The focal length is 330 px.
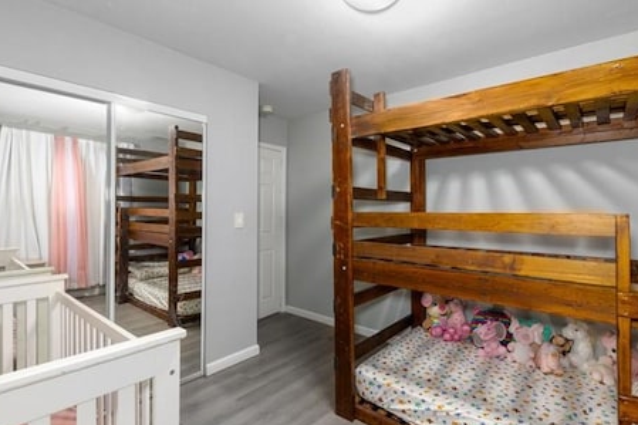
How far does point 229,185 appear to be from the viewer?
2.78 metres

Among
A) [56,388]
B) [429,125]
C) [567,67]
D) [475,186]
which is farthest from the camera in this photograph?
[475,186]

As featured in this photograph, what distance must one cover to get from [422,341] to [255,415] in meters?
1.23

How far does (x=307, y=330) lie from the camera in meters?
3.57

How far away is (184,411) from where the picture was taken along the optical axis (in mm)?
2242

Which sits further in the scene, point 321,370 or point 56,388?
point 321,370

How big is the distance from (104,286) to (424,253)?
197 cm

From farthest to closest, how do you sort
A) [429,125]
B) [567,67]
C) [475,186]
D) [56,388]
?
[475,186] > [567,67] > [429,125] > [56,388]

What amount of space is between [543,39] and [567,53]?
286mm

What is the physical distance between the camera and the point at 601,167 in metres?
1.98

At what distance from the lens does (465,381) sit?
6.41 feet

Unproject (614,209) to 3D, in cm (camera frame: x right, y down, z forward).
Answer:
(191, -2, 195)

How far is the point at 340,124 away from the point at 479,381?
174 cm

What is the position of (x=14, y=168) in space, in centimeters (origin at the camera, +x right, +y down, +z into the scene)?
(-161, -25, 193)

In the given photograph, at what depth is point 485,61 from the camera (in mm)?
2291

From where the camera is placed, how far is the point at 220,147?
2704 millimetres

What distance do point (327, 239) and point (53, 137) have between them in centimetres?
242

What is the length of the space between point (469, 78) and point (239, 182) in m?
2.09

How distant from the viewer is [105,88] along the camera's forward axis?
2124mm

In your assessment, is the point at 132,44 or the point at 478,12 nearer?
the point at 478,12

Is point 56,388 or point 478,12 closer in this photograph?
point 56,388

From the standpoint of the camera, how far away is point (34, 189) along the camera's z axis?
2019 mm

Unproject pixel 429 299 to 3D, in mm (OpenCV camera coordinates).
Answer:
(936, 704, 2711)
